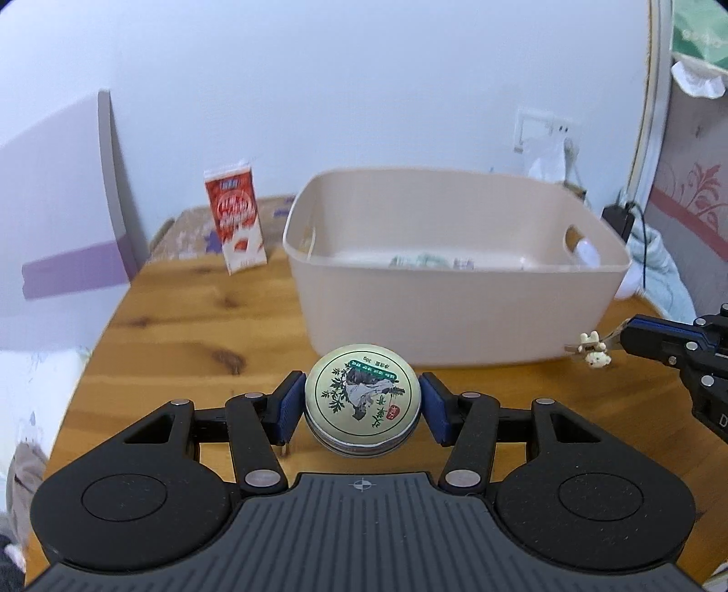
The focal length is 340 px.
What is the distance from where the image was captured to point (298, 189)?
0.64 m

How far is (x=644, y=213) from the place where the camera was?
0.68 meters

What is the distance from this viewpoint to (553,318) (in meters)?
0.25

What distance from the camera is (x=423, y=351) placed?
0.921 ft

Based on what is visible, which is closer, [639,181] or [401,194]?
[401,194]

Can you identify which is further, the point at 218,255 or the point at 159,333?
the point at 218,255

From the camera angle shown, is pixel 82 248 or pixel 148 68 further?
pixel 82 248

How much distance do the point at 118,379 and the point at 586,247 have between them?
0.55m

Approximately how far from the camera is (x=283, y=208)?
591mm

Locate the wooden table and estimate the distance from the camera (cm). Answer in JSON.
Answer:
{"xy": [182, 337], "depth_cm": 34.6}

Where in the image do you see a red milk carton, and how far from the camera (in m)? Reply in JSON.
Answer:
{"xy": [237, 232], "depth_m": 0.407}

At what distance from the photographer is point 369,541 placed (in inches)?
1.83

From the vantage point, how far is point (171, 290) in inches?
16.25

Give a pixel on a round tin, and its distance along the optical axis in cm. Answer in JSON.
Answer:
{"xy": [362, 397], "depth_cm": 12.4}

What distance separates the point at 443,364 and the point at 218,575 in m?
0.28

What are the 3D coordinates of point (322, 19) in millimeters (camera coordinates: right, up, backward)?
(-72, 484, -432)

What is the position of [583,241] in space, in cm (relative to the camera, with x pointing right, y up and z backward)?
(26.1, 7.3, -34.1)

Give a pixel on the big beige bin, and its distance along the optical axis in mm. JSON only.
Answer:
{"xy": [455, 314], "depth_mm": 246}

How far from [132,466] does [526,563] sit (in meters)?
0.08

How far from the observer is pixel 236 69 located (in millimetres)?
466

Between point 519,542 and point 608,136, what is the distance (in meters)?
0.93

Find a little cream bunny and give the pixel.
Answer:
[594, 349]
